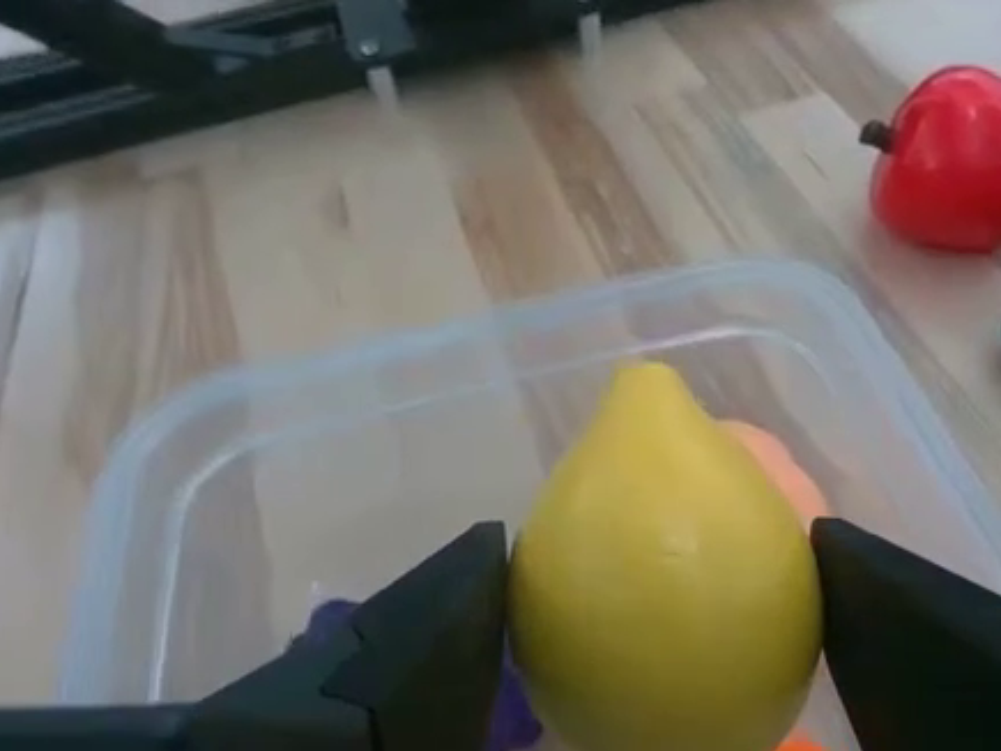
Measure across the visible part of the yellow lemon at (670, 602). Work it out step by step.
Physical size ≈ 4.4 cm
Edge pixels: (576, 750), (760, 461)
Size in the image = sqrt((760 - 576)^2 + (750 - 461)^2) = 343 px
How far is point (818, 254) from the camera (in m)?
0.28
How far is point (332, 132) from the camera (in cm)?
35.4
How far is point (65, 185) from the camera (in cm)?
34.7
